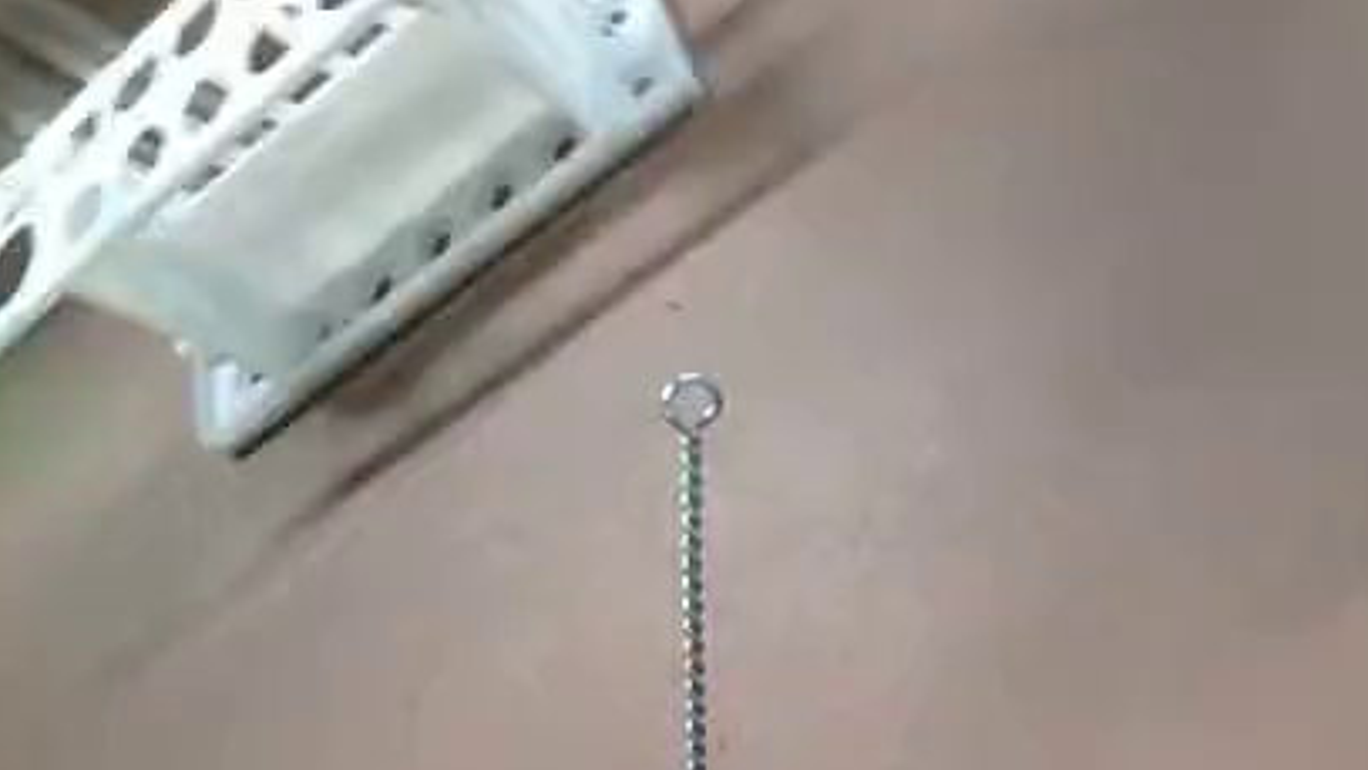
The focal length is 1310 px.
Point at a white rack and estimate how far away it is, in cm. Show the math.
Location: (411, 65)
Edges: (173, 3), (436, 297)
Apparent size = sqrt((436 - 173)^2 + (297 - 3)^2) = 394 px
Real size: about 10.9 cm
Depth = focal length * real size / apparent size = 1310 * 10.9 / 394 = 36.2 cm
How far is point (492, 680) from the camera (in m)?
0.363
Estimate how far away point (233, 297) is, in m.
0.413
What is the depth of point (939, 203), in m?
0.342
